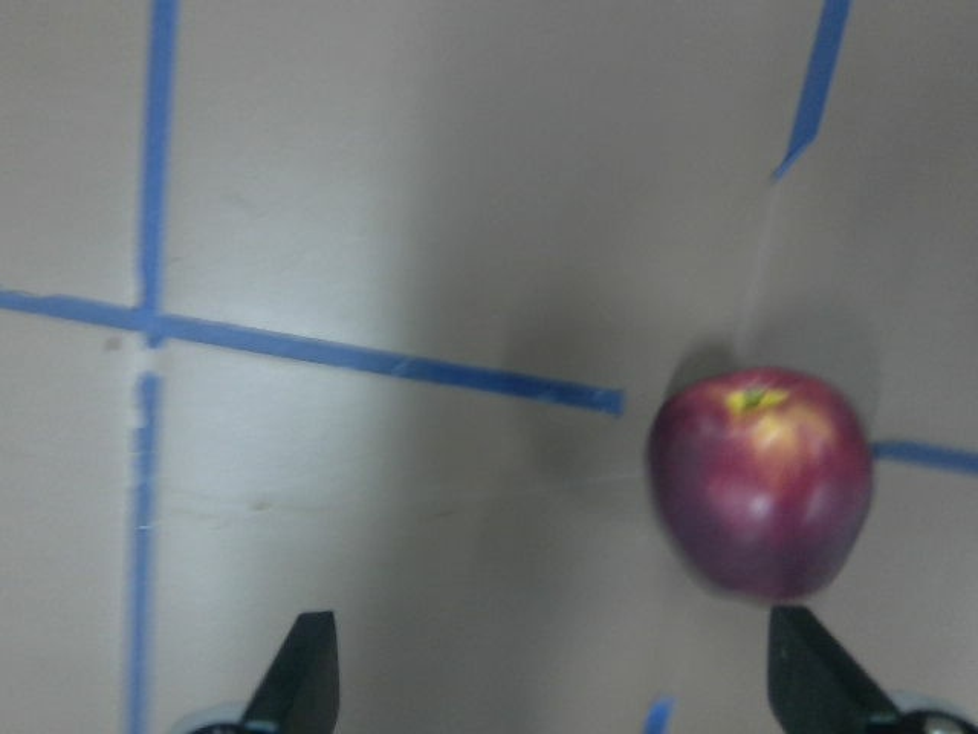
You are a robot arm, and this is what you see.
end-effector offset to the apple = Right by 7.4 cm, up by 2.3 cm, forward by 7.5 cm
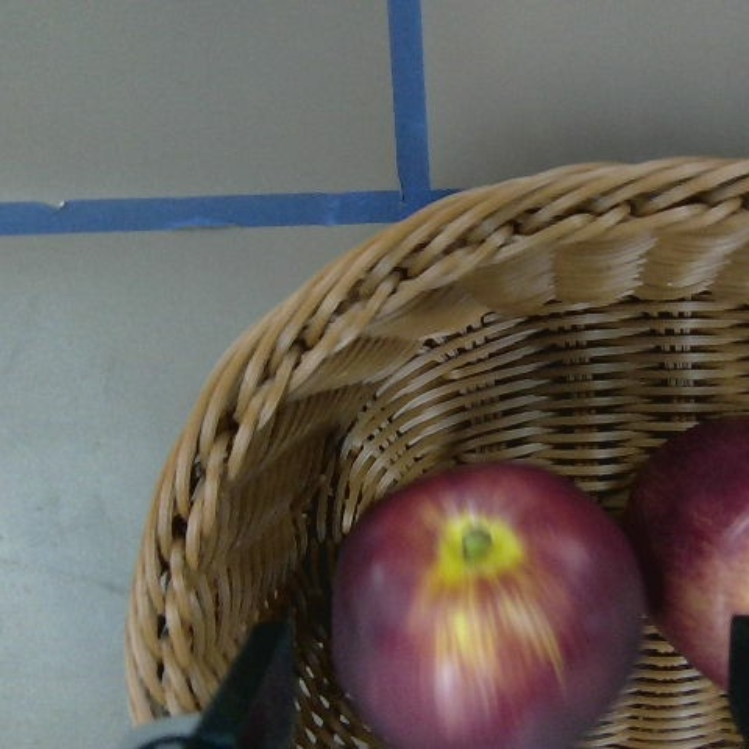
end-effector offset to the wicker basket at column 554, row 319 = Right by 2.0 cm, up by 6.7 cm, forward by 7.4 cm
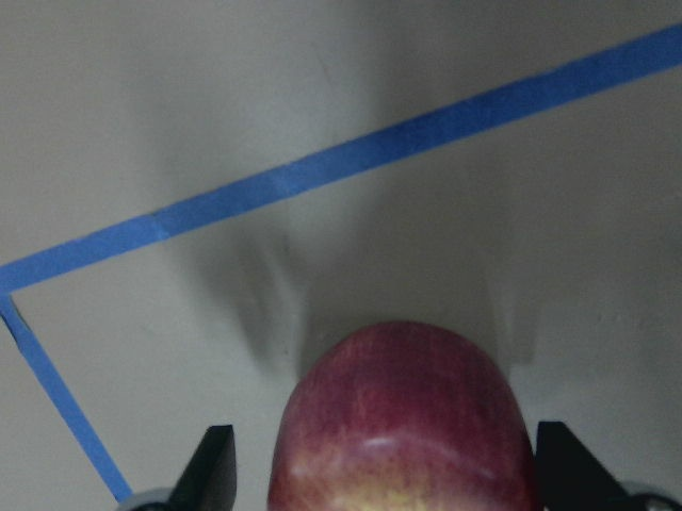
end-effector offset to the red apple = Right by 0.3 cm, up by 1.9 cm, back by 3.1 cm
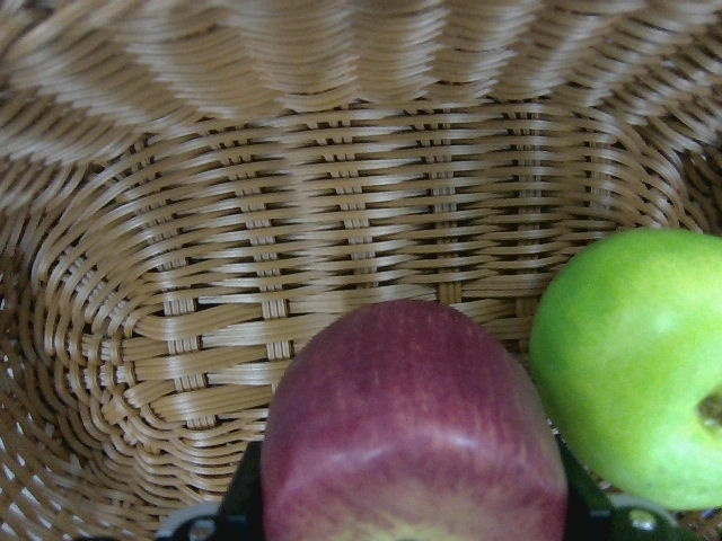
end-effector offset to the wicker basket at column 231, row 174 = Left by 5.5 cm, up by 8.8 cm, forward by 2.3 cm
